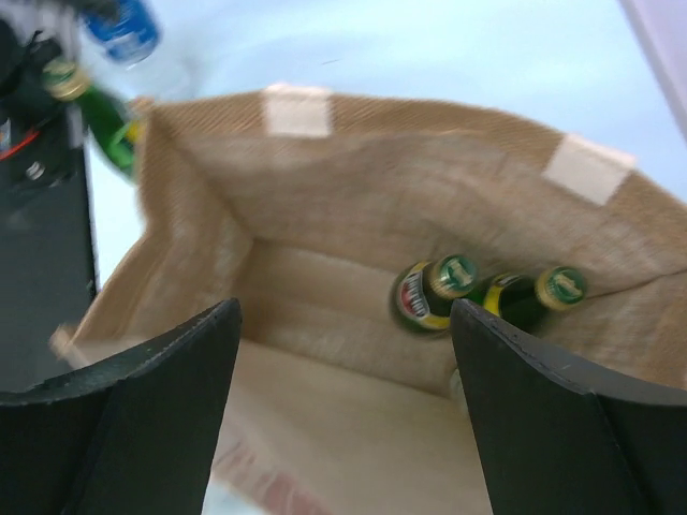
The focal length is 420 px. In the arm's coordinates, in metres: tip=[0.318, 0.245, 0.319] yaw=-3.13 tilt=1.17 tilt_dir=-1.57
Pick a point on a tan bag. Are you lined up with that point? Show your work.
Tan bag: pixel (290, 199)
Where the gripper would land if lowered straight down: (342, 355)
Gap right in the picture ≈ -0.045 m
Gap up in the picture ≈ 0.123 m
Picture right, in the arm's axes = (cos(yaw), sin(yaw)) = (cos(-3.13), sin(-3.13)) = (-1.000, -0.012)
Picture up, in the arm's axes = (-sin(yaw), cos(yaw)) = (0.012, -1.000)
Move = gap right · picture right + gap up · picture up = -0.045 · (-1.000, -0.012) + 0.123 · (0.012, -1.000) = (0.046, -0.122) m
Goal = tip + move = (0.318, 0.245) + (0.046, -0.122) = (0.364, 0.123) m
Length of the move = √(0.046² + (-0.122)²) = 0.130 m
Lined up (within 0.02 m)? 0.130 ≥ 0.02, so no
